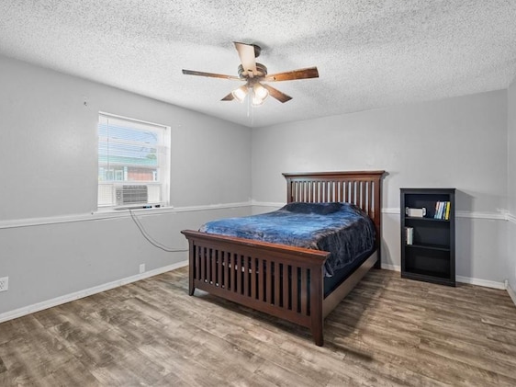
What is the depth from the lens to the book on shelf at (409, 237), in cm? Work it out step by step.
Edge pixels: (409, 226), (409, 245)
Physical size across the line of sight ≈ 25.5 cm
Size in the image = 245 − 226 = 19 px
Focal length ≈ 250 px
Distance = focal length × physical size / size in the image = 250 × 25.5 / 19 = 335.5 cm
